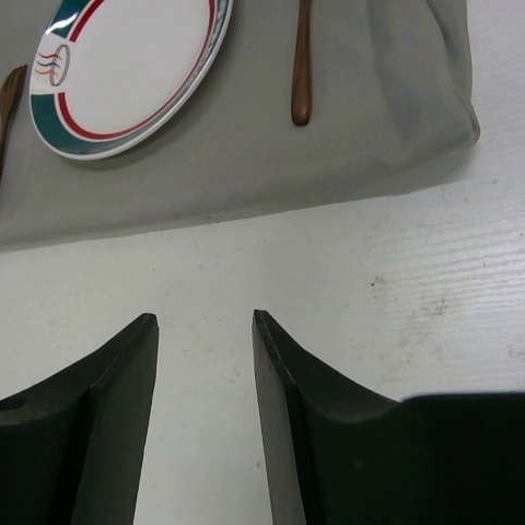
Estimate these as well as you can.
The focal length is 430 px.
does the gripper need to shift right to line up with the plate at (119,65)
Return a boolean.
False
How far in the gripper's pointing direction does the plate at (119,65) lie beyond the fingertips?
The forward offset of the plate at (119,65) from the gripper's fingertips along the tool axis is 263 mm.
